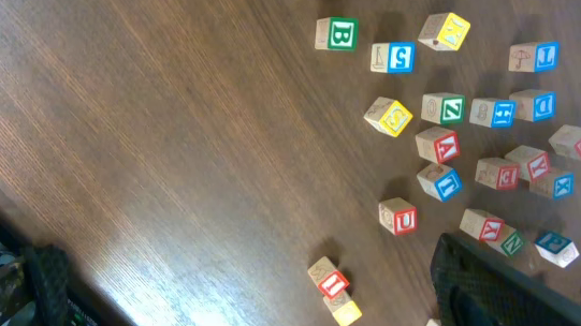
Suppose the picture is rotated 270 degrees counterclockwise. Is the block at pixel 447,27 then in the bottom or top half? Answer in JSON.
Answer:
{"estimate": "bottom"}
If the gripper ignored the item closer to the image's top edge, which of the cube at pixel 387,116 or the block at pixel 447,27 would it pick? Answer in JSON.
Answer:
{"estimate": "the cube"}
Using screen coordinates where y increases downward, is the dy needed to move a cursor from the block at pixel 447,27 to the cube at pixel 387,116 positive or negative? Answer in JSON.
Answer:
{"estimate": "positive"}
